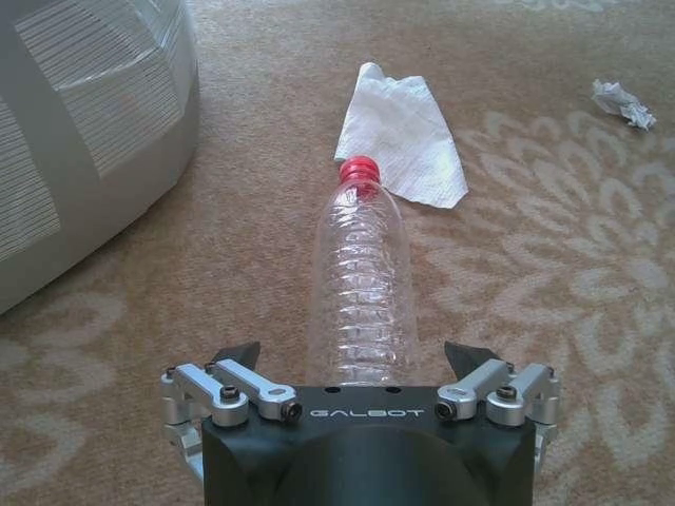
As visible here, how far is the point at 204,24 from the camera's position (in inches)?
23.11

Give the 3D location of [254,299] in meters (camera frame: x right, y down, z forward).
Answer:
(-0.055, 0.031, 0.293)

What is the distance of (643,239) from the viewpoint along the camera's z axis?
1.122 feet

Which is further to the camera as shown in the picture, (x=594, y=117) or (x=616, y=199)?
(x=594, y=117)

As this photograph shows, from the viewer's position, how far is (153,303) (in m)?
0.288

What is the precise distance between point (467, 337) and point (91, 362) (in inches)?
9.64

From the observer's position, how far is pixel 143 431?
234 millimetres

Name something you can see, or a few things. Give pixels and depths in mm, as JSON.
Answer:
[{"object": "paper", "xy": [397, 132], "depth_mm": 405}]

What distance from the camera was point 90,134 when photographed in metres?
0.247

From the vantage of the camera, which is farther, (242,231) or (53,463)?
(242,231)

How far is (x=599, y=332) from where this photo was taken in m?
0.285

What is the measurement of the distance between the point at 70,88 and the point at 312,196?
19.2 cm

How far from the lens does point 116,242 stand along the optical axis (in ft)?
1.055

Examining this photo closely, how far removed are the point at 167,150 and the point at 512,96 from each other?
0.394 m

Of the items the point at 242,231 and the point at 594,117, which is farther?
the point at 594,117

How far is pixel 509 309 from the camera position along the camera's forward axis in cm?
29.4

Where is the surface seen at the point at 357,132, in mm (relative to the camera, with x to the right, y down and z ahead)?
(24, -121, 401)

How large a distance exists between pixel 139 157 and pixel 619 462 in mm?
356
